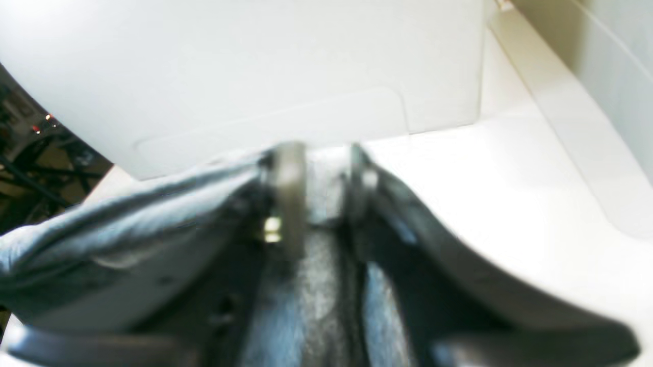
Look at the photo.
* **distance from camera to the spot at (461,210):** 33.4 cm.
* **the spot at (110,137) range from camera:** 49.8 cm.
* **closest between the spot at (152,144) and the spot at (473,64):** The spot at (473,64).
